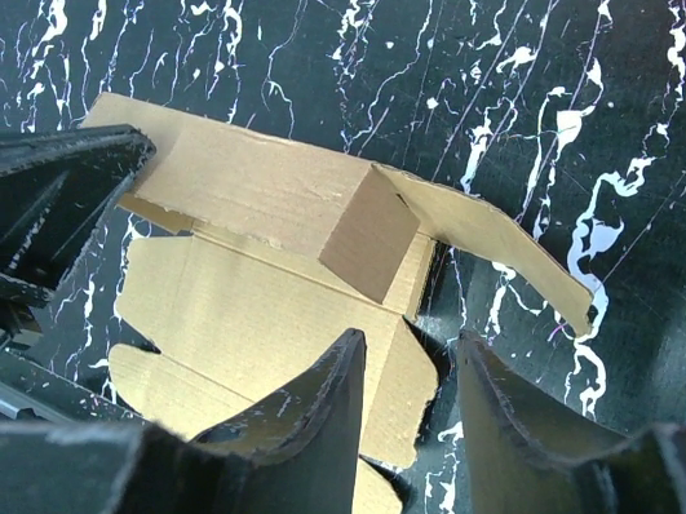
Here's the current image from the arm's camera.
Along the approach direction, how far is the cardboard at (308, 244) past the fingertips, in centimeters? approximately 5.9 cm
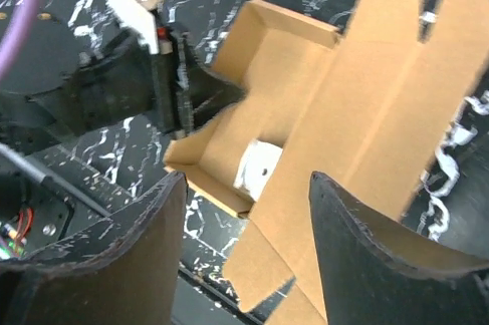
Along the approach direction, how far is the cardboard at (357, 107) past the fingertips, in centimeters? approximately 11.0 cm
